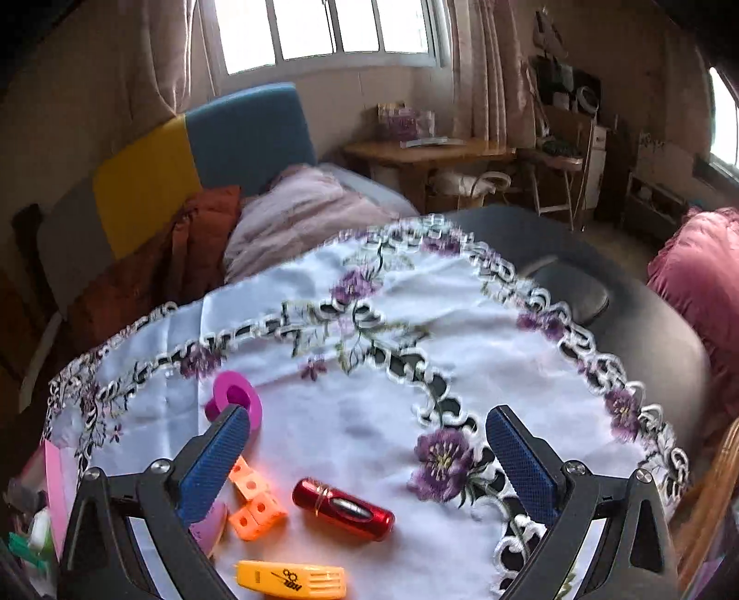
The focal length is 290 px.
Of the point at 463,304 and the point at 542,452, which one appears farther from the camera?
the point at 463,304

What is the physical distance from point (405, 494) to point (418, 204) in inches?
33.10

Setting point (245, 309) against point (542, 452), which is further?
point (245, 309)

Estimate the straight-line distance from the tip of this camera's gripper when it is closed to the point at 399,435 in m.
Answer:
0.098

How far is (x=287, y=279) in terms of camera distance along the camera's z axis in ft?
1.227

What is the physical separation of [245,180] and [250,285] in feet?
1.779

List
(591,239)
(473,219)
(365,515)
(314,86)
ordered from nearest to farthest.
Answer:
(365,515) < (473,219) < (314,86) < (591,239)

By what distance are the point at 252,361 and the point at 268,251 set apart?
271 mm

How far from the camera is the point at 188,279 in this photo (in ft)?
1.662

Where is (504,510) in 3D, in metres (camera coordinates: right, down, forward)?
(0.096, 0.131, 0.149)

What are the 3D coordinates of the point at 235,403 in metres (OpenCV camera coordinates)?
(-0.116, 0.070, 0.225)

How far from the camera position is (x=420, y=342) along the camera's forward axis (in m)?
0.274

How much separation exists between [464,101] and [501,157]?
0.530 metres

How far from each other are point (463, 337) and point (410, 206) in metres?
0.382

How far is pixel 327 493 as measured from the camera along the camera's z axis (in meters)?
0.161

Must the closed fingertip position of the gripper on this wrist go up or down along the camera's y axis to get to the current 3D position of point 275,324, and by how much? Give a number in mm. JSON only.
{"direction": "up", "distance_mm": 35}

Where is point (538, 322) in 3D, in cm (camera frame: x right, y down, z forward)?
(18.6, -0.1, 26.9)

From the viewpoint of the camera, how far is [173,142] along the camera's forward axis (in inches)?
22.53

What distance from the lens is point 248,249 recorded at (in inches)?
19.92

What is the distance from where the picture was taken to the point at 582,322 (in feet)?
0.856

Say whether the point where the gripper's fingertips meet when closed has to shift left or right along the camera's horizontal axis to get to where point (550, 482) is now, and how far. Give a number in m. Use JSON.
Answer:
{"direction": "right", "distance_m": 0.050}

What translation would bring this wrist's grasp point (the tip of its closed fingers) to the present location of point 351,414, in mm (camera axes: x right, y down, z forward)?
(-14, 40, 99)

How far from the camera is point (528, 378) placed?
0.737ft

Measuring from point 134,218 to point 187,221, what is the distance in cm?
33.2

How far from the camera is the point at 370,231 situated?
17.53 inches

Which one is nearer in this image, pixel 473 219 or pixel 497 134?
pixel 473 219

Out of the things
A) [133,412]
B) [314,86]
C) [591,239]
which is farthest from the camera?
[591,239]
